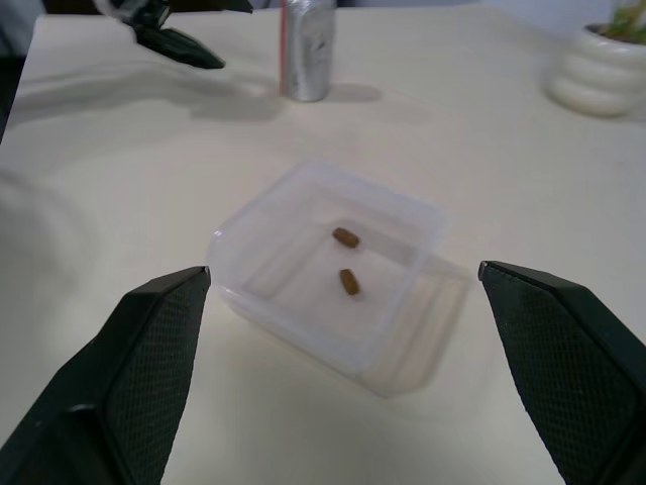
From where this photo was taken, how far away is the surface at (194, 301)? 93 mm
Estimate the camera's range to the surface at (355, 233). 290 mm
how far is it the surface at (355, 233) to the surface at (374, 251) 21 mm
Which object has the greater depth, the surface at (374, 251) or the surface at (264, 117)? the surface at (264, 117)
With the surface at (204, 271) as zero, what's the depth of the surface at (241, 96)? 330 mm
